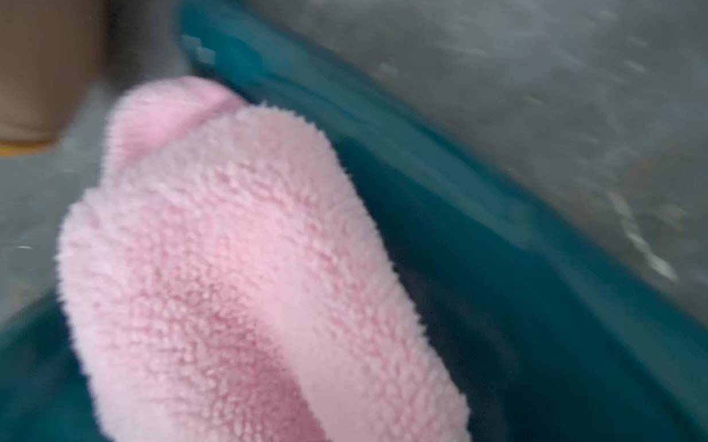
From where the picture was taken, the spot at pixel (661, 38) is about 9.2 centimeters away.
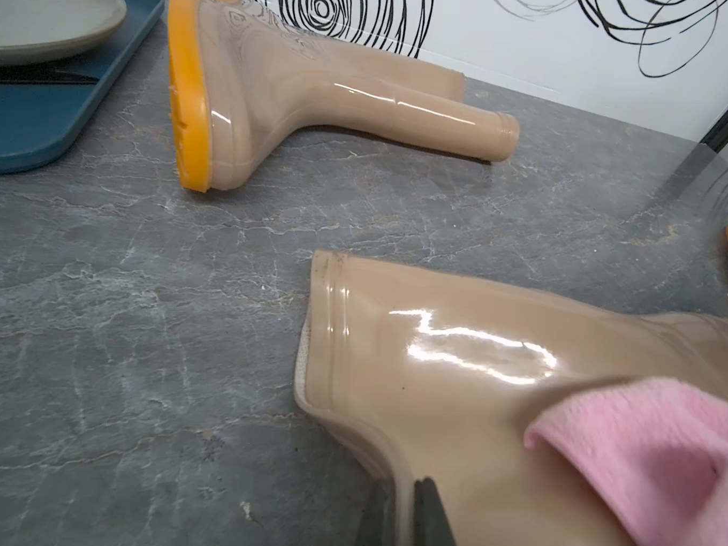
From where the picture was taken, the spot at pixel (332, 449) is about 15.5 centimeters away.
